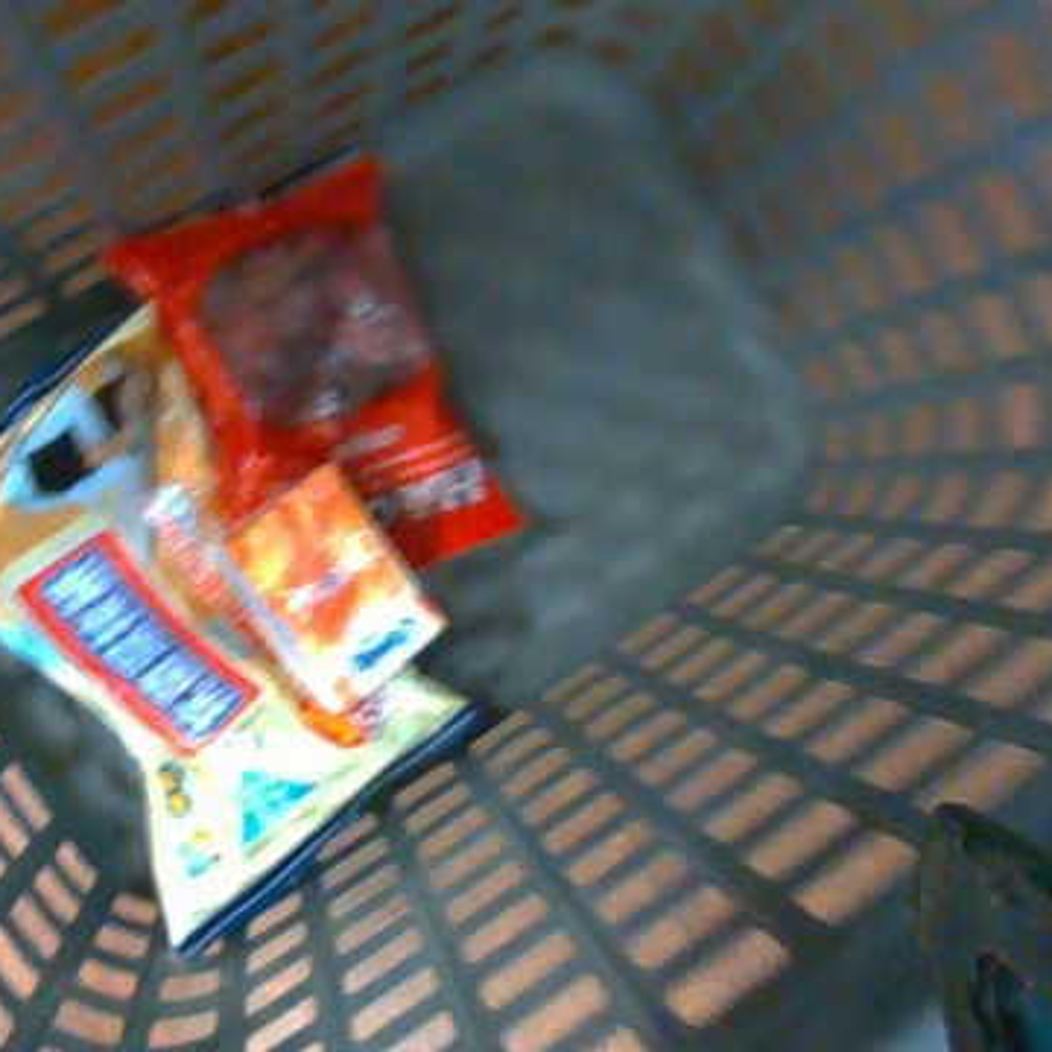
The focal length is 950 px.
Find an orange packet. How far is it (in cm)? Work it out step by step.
Pixel: (314, 553)
Edge pixels: (270, 503), (390, 676)
Size in the image = sqrt((390 - 270)**2 + (676 - 503)**2) = 211 px
Physical size ~ 7.4 cm
Depth = focal length * physical size / size in the image = 950 * 7.4 / 211 = 33.3 cm
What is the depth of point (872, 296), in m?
0.354
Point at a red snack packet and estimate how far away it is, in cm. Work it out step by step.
Pixel: (273, 281)
Edge pixels: (213, 429), (429, 341)
Size in the image = sqrt((429 - 213)**2 + (429 - 341)**2) = 233 px
Physical size ~ 8.9 cm
Depth = focal length * physical size / size in the image = 950 * 8.9 / 233 = 36.3 cm
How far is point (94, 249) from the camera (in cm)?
32.7
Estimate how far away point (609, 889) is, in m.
0.251
